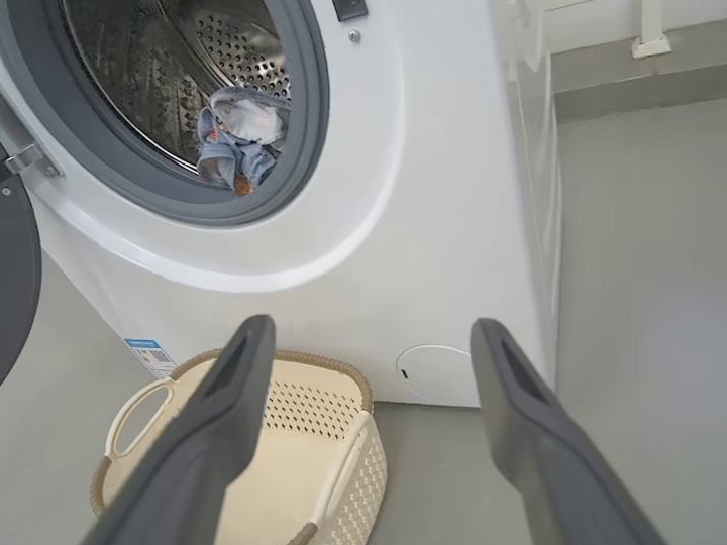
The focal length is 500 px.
<question>Seen from the camera, which is farther off, point (147,216) or point (289,434)?</question>
<answer>point (289,434)</answer>
<question>Judging from the image, how far is point (287,529) from point (215,319)? [m] Digits only.</question>
<answer>0.240</answer>
<question>How far off is point (392,382) from point (320,429)? [m] Digits only.</question>
<answer>0.103</answer>
